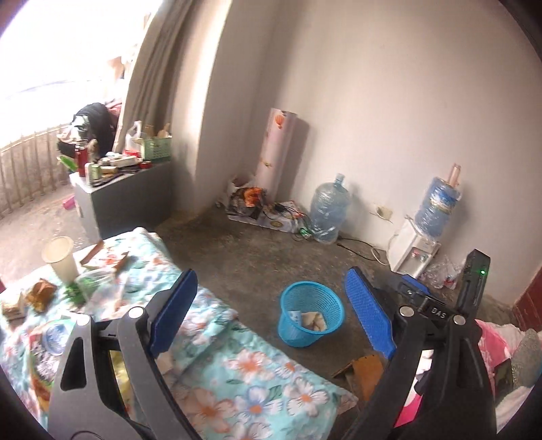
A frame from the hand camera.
Prompt: Please report the distance between the lens and the point at (309,244).
a) 0.38 metres b) 1.46 metres c) 0.75 metres d) 0.19 metres
Response: b)

Prompt: Please identify which of the floral bed at pixel (236,372) and the blue basket at pixel (310,318) is nearest the camera.
a) the blue basket b) the floral bed
Response: b)

Prompt: whats closer to the camera the point at (200,250) or the point at (360,260)
a) the point at (360,260) b) the point at (200,250)
Response: b)

Prompt: At what distance from the camera does the point at (362,187) appear?
a) 1.50 metres b) 5.28 metres c) 9.91 metres d) 2.81 metres
Response: a)

Prompt: Range to the point at (245,105)?
a) 1.44 metres b) 2.42 metres c) 4.05 metres d) 6.79 metres
Response: a)

Prompt: Between the blue basket at pixel (310,318) and the floral bed at pixel (236,372), what's the distance?
a) 1.26 metres b) 2.40 metres c) 0.66 metres
Response: c)

Prompt: Assess if the point at (260,49) is at a larger distance from the camera than the point at (216,64).
a) No b) Yes
Response: b)

